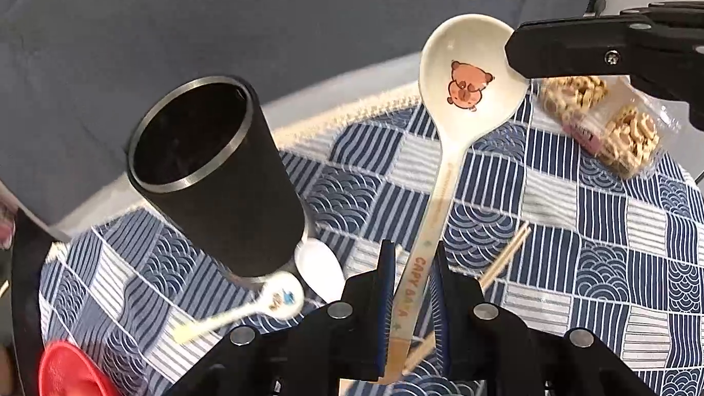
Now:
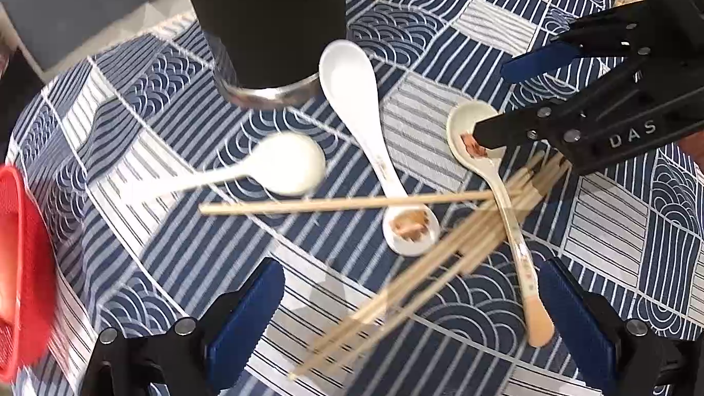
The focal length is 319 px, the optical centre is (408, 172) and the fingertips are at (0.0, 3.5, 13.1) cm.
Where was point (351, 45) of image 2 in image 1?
[309, 240]
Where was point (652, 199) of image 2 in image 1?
[576, 287]
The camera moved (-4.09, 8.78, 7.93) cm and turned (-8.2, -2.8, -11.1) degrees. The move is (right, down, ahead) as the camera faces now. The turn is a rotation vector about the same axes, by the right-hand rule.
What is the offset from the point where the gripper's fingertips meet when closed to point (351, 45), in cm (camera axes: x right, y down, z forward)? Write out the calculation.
In image 1: (309, 240)
Lens distortion: too large to triangulate
Depth ~ 19.5 cm
Right of the camera ~ -3.8 cm
Down from the camera ~ -8.3 cm
Offset = (right, down, depth) - fingertips = (-3.8, -8.3, 19.5) - (0.0, 3.5, 13.1) = (-3.8, -11.8, 6.4) cm
Between the fingers? no
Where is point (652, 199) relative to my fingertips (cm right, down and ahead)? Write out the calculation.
In image 1: (576, 287)
Lens distortion: too large to triangulate
Depth ~ 20.9 cm
Right of the camera ~ 20.6 cm
Down from the camera ~ 2.2 cm
Offset = (right, down, depth) - fingertips = (20.6, 2.2, 20.9) - (0.0, 3.5, 13.1) = (20.6, -1.3, 7.8) cm
Between the fingers? no
